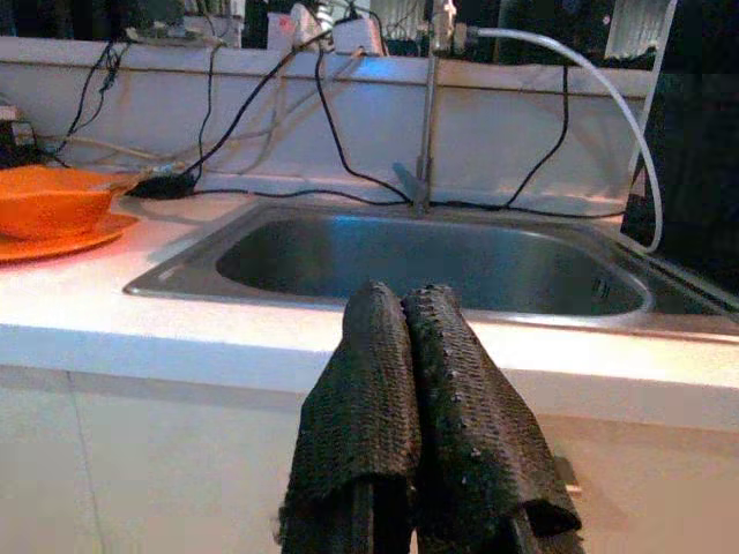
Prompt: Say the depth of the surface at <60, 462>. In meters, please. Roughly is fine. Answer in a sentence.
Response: The surface at <60, 462> lies at roughly 0.36 m from the camera.

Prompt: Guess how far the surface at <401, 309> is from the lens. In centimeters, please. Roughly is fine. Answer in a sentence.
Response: In this image, the depth of the surface at <401, 309> is roughly 8 cm.

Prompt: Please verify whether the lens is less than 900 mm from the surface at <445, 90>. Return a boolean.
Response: True

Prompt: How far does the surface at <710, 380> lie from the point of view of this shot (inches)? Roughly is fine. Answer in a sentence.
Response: Looking through the camera, the surface at <710, 380> is about 11 in away.

